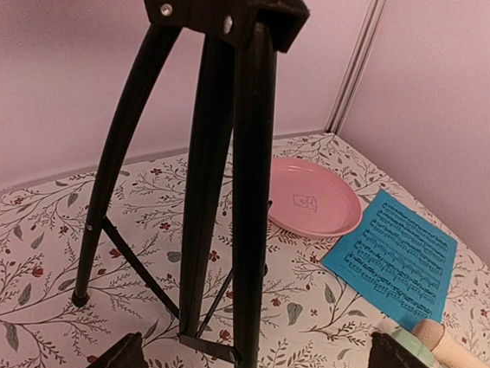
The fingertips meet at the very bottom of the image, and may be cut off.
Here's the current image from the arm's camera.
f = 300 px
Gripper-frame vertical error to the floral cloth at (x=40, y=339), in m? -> You'd move 0.140 metres down.
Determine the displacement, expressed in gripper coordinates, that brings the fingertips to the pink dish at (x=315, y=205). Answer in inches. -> You'd move 3.9 inches right, 5.1 inches down and 15.1 inches forward.
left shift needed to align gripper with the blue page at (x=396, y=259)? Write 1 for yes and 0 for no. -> 0
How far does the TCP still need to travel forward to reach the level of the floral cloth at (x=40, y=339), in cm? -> Roughly 8.2 centimetres.
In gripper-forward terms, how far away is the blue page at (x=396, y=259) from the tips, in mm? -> That'd be 303 millimetres.
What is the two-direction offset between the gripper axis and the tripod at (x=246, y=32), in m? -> In gripper coordinates, pointing the fingers straight at the tripod at (x=246, y=32) calls for a shift of 0.003 metres left and 0.099 metres up.
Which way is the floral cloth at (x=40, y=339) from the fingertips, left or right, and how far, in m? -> I'd say 0.227 metres left.
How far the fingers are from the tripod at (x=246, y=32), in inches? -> It's 4.1 inches.
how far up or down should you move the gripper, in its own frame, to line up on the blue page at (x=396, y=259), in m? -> Shift 0.188 metres down.
